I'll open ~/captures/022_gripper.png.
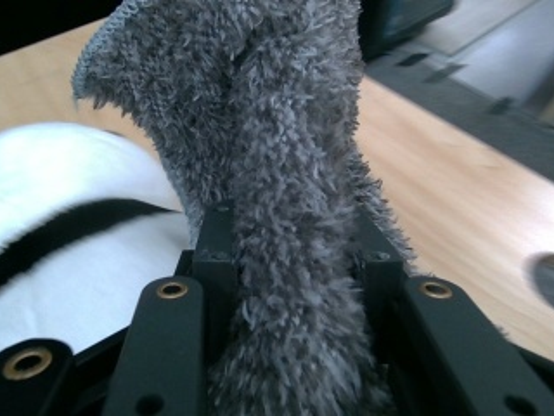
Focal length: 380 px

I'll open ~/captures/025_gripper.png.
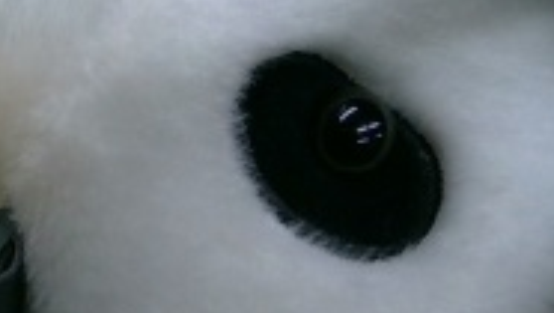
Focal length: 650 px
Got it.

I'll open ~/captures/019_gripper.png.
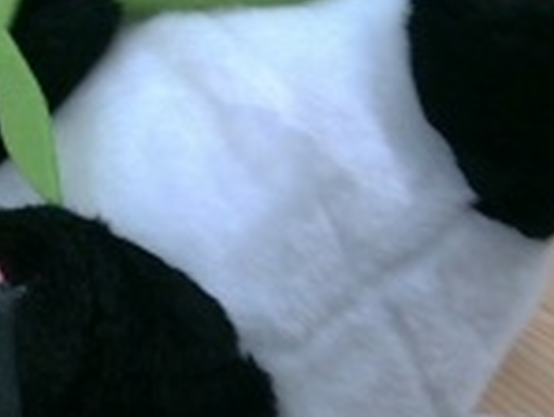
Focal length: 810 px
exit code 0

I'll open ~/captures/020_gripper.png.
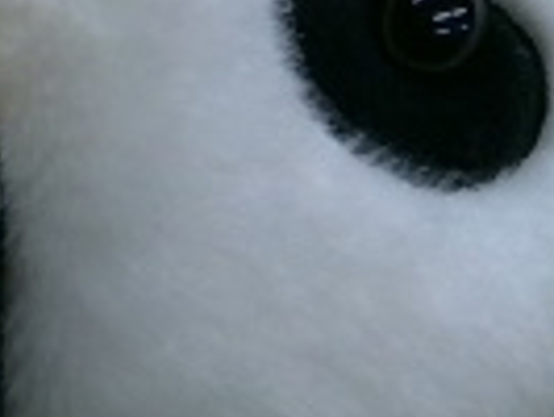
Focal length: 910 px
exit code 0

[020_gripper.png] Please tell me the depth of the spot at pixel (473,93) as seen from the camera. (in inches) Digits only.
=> 3.0
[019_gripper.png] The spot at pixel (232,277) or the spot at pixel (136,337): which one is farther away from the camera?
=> spot at pixel (232,277)
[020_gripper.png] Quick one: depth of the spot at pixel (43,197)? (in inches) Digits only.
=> 3.2
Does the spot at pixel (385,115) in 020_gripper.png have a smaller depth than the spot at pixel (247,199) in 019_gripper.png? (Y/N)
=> Y
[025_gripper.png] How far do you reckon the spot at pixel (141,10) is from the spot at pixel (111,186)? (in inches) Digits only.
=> 0.9
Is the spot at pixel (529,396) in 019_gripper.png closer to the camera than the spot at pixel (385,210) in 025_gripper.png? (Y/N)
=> N
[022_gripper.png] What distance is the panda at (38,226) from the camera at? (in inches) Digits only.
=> 5.7
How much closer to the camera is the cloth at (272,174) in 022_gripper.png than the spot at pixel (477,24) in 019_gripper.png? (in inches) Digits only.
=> 2.2
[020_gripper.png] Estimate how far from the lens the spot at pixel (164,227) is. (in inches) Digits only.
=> 3.4
